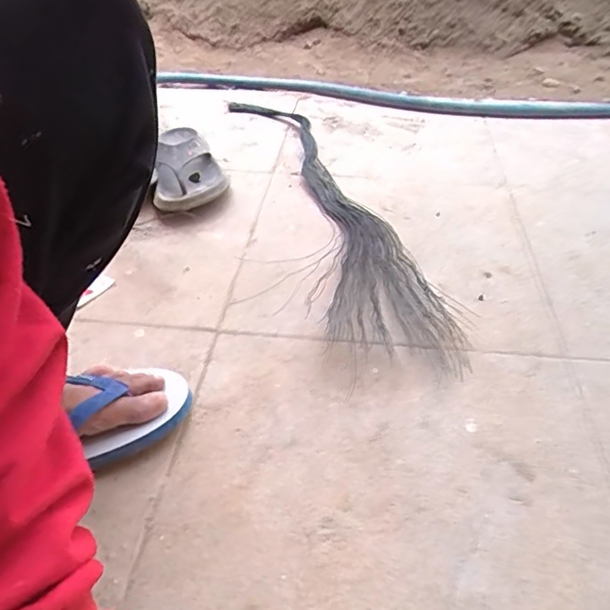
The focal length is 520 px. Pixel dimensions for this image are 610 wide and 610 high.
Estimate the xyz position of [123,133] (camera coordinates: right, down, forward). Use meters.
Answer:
(-0.129, -0.122, 0.369)

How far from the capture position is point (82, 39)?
0.35m

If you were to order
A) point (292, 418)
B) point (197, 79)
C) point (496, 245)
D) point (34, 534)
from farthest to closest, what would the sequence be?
point (197, 79) → point (496, 245) → point (292, 418) → point (34, 534)

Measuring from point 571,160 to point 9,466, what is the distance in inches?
39.24

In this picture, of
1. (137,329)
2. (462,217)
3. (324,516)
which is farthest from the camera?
(462,217)

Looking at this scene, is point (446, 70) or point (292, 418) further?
point (446, 70)

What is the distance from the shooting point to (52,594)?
24.4cm

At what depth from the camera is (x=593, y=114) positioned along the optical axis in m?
1.04

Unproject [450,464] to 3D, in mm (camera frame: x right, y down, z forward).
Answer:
(134, 147, 483)

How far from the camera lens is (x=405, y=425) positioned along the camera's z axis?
1.706 ft

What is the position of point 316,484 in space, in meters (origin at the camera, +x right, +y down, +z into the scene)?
(0.011, 0.163, 0.473)

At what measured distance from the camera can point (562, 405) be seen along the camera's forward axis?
20.96 inches

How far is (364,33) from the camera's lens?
5.058 ft

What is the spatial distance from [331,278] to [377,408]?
19.5 cm

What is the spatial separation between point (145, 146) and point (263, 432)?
28.7cm

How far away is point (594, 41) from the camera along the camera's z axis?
4.684 feet

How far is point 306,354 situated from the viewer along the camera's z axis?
59.4cm

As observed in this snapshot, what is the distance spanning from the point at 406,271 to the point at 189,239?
1.083ft

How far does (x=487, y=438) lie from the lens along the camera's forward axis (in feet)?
1.65

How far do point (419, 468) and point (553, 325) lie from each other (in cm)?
27.0

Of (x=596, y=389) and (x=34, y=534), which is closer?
(x=34, y=534)

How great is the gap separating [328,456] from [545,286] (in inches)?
14.93

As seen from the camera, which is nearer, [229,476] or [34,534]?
[34,534]
